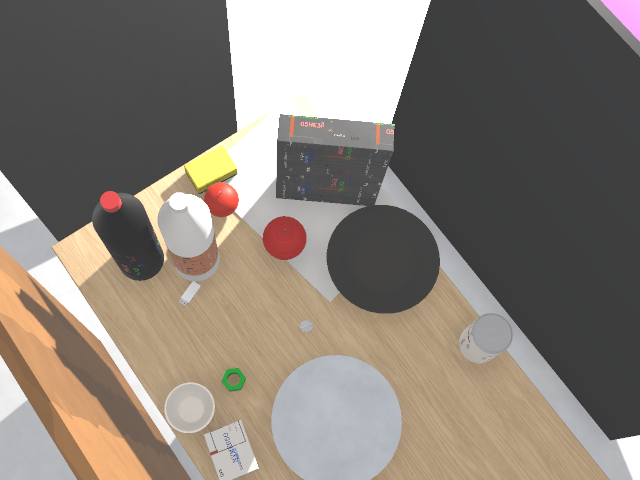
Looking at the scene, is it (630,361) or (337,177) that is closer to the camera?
(337,177)

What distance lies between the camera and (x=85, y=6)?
4.825ft

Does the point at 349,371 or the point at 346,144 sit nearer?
the point at 346,144

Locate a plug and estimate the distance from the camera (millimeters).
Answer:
[189, 293], 1481 millimeters

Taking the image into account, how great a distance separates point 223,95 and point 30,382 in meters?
1.34

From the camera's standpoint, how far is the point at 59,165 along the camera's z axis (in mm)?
1883

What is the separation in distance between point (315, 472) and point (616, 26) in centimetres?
91.9

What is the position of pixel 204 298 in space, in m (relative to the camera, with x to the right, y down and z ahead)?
(-0.221, 0.112, 1.487)

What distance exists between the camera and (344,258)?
4.982 ft

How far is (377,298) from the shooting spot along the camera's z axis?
1.50 meters

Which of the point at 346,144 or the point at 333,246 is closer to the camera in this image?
the point at 346,144

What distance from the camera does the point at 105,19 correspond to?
1539mm

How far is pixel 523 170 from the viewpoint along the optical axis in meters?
1.78

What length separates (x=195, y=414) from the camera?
1414mm

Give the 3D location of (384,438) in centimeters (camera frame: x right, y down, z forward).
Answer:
(11.7, 36.1, 141.2)

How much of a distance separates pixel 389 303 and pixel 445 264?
0.91 m

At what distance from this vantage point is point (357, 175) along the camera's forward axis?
142.4 centimetres

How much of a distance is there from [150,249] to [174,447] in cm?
95.5
